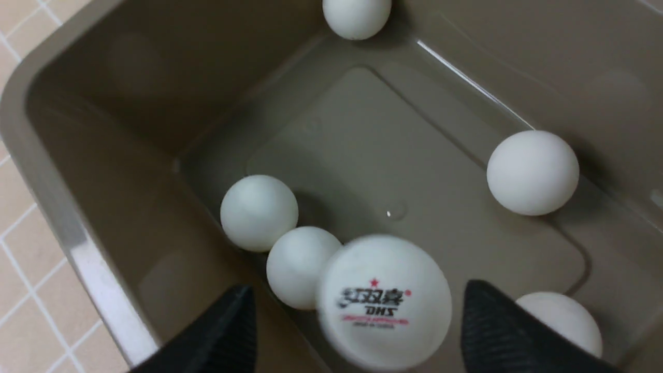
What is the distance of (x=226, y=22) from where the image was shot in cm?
25.5

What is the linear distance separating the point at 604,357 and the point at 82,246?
0.226 metres

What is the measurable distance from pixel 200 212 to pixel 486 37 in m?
0.182

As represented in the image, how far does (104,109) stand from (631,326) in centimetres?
27.5

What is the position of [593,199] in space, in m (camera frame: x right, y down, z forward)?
(0.127, 0.002, 0.238)

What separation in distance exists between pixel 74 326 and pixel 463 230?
22.5 centimetres

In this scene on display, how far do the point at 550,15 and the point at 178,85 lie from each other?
18.9cm

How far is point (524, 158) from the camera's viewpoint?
0.708 feet

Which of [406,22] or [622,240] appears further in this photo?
[406,22]

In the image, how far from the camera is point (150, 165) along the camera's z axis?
0.267 m

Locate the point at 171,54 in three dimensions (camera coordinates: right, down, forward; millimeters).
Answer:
(-89, -74, 247)

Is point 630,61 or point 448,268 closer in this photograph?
point 630,61

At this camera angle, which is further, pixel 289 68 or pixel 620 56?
pixel 289 68

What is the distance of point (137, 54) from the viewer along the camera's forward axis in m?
0.236

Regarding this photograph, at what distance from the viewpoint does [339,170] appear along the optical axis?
0.884 feet

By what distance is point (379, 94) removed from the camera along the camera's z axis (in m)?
0.282

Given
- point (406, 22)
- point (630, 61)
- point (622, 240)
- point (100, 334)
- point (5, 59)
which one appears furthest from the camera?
point (5, 59)

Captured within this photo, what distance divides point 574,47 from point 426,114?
88 mm

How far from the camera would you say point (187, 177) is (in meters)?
0.286

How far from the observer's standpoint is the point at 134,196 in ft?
0.741

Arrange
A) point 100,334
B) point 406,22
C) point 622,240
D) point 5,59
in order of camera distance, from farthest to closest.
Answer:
1. point 5,59
2. point 406,22
3. point 100,334
4. point 622,240

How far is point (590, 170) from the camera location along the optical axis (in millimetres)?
241

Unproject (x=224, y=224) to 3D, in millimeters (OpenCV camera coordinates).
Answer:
(-59, 15, 239)
